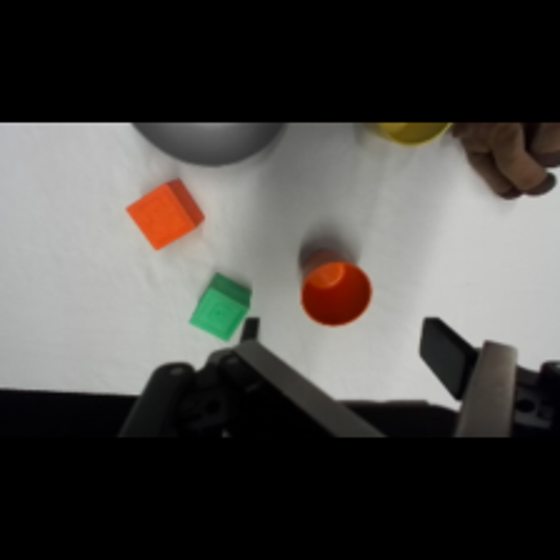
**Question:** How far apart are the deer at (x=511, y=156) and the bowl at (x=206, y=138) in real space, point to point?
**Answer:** That's roughly 32.0 cm.

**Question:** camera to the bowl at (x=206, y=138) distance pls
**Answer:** Roughly 33.1 cm.

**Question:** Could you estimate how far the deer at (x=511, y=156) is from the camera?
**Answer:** Depth: 30.9 cm.

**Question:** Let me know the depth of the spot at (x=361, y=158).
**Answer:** I'd estimate 35.4 cm.

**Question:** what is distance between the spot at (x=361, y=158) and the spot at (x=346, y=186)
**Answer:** approx 3.4 cm

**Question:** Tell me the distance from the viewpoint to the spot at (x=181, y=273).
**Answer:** Its depth is about 40.2 cm.

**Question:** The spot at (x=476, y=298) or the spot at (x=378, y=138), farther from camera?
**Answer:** It would be the spot at (x=476, y=298).

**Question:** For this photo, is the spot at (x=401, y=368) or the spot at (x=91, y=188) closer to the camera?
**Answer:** Pretty sure it's the spot at (x=91, y=188).

